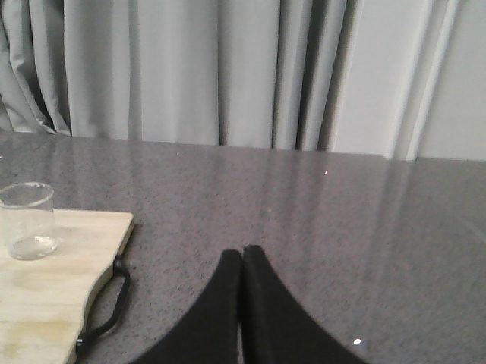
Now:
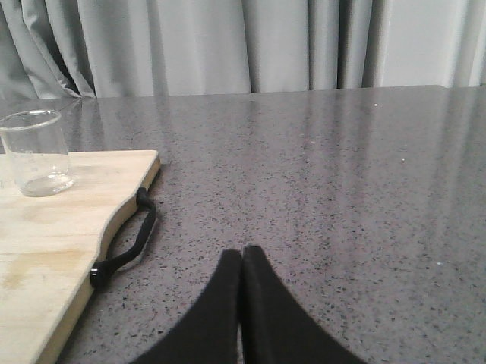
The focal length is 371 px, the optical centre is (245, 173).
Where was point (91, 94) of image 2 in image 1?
[67, 132]
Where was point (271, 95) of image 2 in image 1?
[237, 150]
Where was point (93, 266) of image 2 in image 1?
[78, 337]
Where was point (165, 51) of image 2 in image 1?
[142, 100]
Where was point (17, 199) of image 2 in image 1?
[7, 262]
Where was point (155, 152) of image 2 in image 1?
[130, 216]
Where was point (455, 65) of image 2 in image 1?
[396, 140]
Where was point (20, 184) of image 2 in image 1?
[9, 246]
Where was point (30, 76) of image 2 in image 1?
[8, 109]
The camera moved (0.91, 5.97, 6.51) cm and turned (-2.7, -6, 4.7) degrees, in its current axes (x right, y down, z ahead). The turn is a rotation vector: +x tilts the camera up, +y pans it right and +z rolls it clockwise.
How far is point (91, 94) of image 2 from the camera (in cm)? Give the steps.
Match in image 1: (67, 132)
Lens distortion: small
Without the rotation = (67, 132) rotated by (2.7, 6, -4.7) degrees = (109, 129)
Parallax in y = 129 - 94 = 35 px
Pixels from centre = 129 - 173 = -44 px
Depth = (focal length · move down - pixels from centre · move ahead) / parallax = (371 · 5.97 - (-44) · 6.51) / 35 = (2214.87 - (-286.44)) / 35 = 2501.31 / 35 = 71.5 cm
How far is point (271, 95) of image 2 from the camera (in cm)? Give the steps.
Match in image 1: (237, 150)
Lens distortion: small
Without the rotation = (237, 150) rotated by (2.7, 6, -4.7) degrees = (273, 131)
Parallax in y = 131 - 95 = 36 px
Pixels from centre = 131 - 173 = -42 px
Depth = (focal length · move down - pixels from centre · move ahead) / parallax = (371 · 5.97 - (-42) · 6.51) / 36 = (2214.87 - (-273.42)) / 36 = 2488.29 / 36 = 69.1 cm
